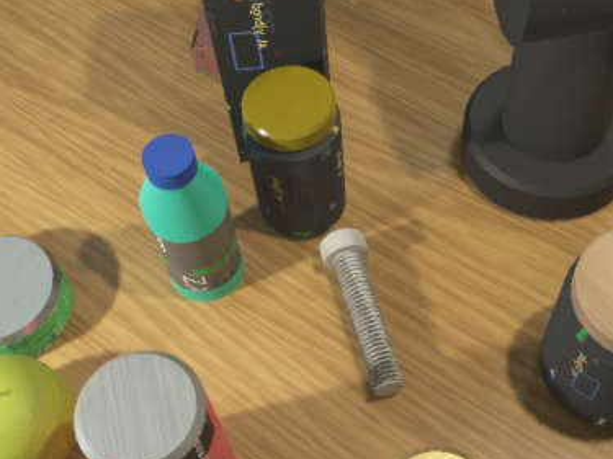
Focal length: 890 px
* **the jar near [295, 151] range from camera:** 20.9 inches
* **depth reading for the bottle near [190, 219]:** 20.2 inches
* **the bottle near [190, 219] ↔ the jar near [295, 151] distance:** 3.0 inches
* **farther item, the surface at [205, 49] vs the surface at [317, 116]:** the surface at [205, 49]
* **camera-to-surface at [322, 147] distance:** 21.1 inches
